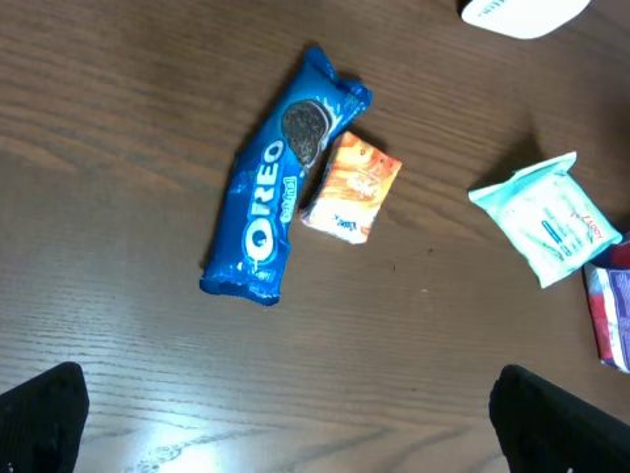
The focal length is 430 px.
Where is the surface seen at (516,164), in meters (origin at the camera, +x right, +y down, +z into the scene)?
(0.187, -0.067, 0.409)

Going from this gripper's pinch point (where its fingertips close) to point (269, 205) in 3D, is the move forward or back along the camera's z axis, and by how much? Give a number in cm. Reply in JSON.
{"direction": "forward", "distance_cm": 20.3}

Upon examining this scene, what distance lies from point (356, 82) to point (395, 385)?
264 millimetres

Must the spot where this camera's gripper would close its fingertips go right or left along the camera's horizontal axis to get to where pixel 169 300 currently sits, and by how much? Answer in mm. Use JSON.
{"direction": "left", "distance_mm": 101}

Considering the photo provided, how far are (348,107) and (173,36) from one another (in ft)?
0.44

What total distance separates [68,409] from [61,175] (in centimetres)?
24.3

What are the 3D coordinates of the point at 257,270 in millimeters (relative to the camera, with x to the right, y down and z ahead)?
(-42, 24, 305)

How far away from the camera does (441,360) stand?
0.40 meters

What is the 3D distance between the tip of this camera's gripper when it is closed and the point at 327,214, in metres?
0.23

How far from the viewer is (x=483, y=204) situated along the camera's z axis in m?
0.39

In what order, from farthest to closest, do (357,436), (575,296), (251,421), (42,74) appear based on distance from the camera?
(575,296) → (357,436) → (251,421) → (42,74)

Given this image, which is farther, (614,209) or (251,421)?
(614,209)

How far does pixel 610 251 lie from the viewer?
43.9 centimetres

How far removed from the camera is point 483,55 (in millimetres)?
387

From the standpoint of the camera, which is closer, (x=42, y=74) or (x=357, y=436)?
(x=42, y=74)

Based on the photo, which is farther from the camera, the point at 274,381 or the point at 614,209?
the point at 614,209

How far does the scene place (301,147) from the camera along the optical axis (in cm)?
29.8

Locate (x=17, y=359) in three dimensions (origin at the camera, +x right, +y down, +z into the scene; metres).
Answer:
(-0.205, 0.085, 0.279)

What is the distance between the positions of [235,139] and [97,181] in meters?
0.10

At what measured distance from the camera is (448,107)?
1.242ft

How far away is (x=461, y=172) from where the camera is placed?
0.39m

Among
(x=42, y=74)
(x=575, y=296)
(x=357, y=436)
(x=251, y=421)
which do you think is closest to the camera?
(x=42, y=74)

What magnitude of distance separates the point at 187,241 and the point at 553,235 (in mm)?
313

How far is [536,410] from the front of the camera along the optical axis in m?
0.08

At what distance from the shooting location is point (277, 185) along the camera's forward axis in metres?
0.30

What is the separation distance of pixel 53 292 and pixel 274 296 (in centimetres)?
15.6

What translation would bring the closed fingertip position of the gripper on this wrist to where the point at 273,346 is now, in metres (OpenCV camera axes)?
(-0.027, 0.055, 0.248)
